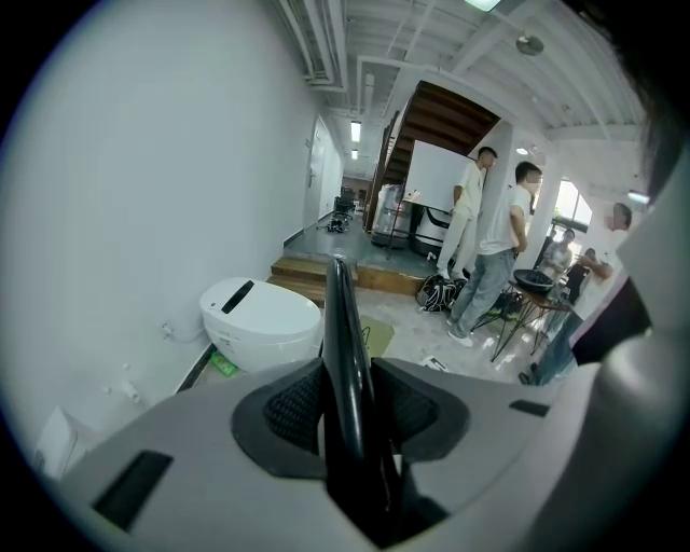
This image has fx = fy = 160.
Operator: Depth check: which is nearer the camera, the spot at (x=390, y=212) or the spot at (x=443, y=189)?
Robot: Of the spot at (x=443, y=189) and the spot at (x=390, y=212), the one nearer the lens is the spot at (x=443, y=189).
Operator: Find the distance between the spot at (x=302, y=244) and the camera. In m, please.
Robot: From where the picture was taken, the spot at (x=302, y=244) is about 2.40 meters away.
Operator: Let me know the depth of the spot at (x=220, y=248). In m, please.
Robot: Seen from the camera, the spot at (x=220, y=248) lies at a depth of 0.96 meters.
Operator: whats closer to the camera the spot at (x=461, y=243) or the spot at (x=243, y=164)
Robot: Comparing the spot at (x=461, y=243) with the spot at (x=243, y=164), the nearer to the camera is the spot at (x=243, y=164).
